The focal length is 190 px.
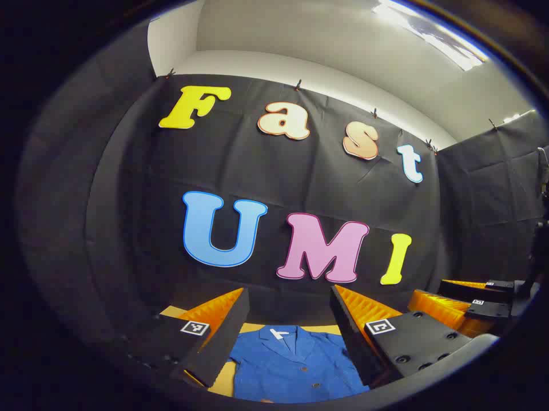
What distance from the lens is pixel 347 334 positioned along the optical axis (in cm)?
7.3

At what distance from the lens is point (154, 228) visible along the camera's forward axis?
61.7 cm

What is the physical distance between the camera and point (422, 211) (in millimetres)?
681

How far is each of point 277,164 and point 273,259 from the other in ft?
1.290

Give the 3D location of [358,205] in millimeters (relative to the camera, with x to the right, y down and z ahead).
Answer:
(333, -3, 675)

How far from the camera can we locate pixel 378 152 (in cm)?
69.8

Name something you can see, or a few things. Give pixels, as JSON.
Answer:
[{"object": "bright ceiling light panel", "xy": [430, 33]}, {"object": "soft blue button-up shirt", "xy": [297, 362]}, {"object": "yellow table", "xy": [222, 383]}]

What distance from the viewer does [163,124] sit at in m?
0.632

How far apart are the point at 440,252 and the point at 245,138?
1176mm

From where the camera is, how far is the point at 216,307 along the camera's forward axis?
0.322 ft

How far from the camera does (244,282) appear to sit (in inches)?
24.66

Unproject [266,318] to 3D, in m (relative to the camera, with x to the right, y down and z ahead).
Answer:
(-0.044, 0.535, 0.631)

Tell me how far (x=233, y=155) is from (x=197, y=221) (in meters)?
0.302

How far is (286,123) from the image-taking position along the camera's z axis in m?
0.663

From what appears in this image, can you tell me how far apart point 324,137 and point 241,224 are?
0.502 metres
